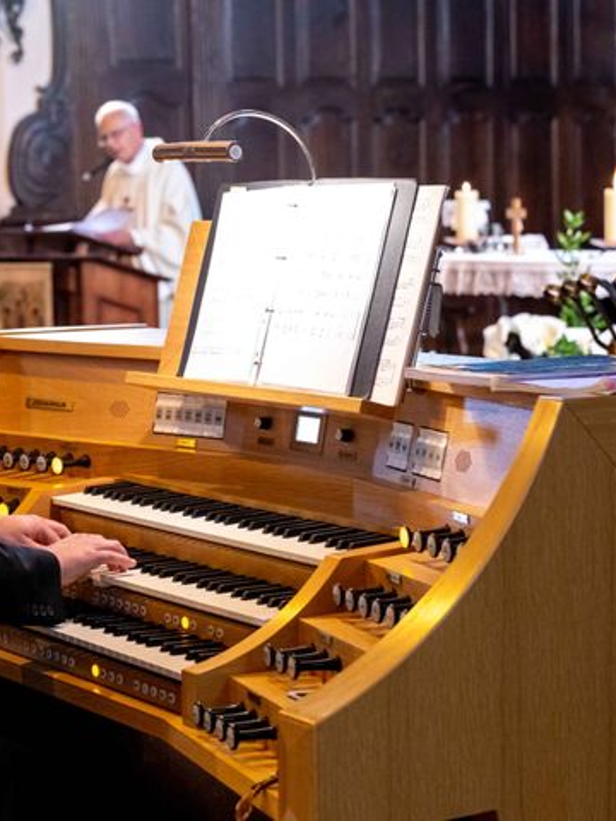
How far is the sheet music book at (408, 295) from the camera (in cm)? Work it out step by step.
Edge pixels: (436, 184), (386, 406)
Actual span: about 39.7 cm
Span in the image = sqrt((436 - 386)^2 + (406 - 184)^2) = 228 px
Focal length: about 1850 px
Depth = focal length * actual span / span in the image = 1850 * 39.7 / 228 = 322.1 cm
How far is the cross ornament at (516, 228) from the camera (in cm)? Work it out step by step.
Edge pixels: (516, 196), (516, 253)
Actual span: about 30.4 cm
Span in the image = 253 - 196 = 57 px
Depth = focal length * actual span / span in the image = 1850 * 30.4 / 57 = 986.7 cm
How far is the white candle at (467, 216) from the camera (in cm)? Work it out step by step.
Edge pixels: (466, 181), (465, 243)
Actual span: about 33.4 cm
Span in the image = sqrt((466 - 465)^2 + (243 - 181)^2) = 62 px
Depth = focal length * actual span / span in the image = 1850 * 33.4 / 62 = 996.6 cm
